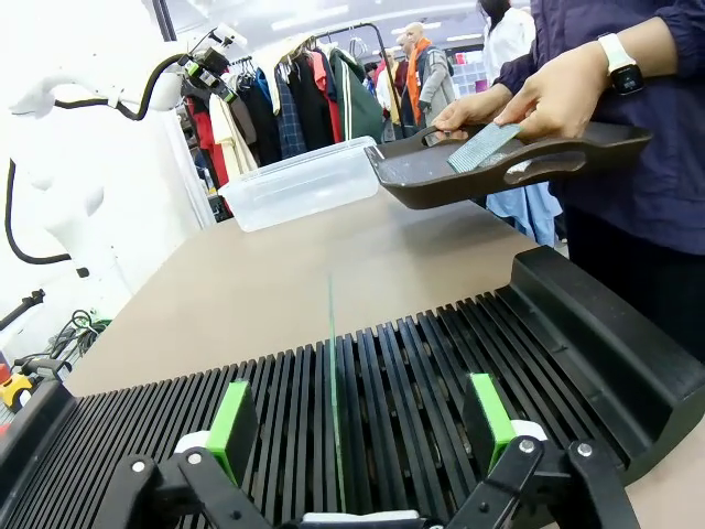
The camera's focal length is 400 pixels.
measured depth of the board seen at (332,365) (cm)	26
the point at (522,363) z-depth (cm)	22
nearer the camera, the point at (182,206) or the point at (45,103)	point at (45,103)
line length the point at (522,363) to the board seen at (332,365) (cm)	12
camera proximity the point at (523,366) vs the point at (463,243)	point at (523,366)
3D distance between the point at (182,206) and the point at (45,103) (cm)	124
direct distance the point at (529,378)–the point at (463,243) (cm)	26
